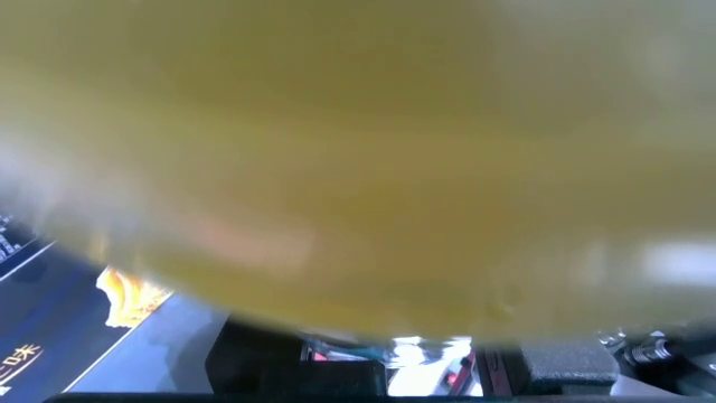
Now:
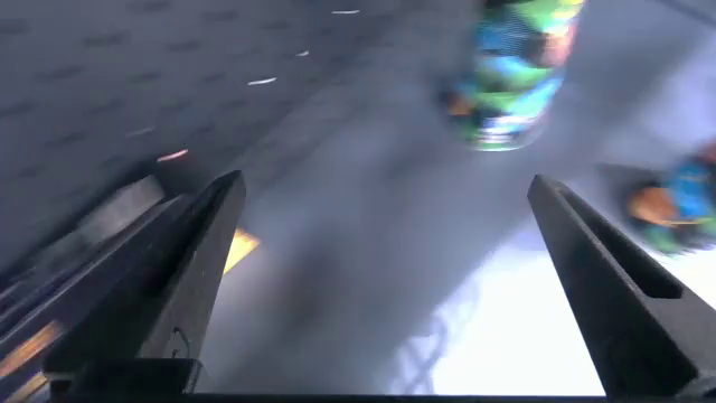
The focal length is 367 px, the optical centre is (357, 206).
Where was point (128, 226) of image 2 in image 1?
out of view
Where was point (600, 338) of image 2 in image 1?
on the gripper
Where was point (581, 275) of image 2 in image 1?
on the gripper
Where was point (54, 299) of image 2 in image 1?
out of view
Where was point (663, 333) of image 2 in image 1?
on the gripper
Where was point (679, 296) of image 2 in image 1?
on the gripper
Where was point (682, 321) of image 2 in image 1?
on the gripper
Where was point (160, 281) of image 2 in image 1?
on the gripper
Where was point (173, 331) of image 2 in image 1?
on the gripper
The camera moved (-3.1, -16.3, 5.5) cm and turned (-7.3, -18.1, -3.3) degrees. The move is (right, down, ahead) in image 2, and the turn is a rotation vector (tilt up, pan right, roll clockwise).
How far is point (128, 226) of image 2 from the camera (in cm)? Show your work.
Same point in image 1: out of view, so can't triangulate
Depth by eye ≈ 19.0 cm
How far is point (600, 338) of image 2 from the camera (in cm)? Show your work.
Same point in image 1: it moves with the camera, so can't triangulate
Depth by eye ≈ 8.8 cm
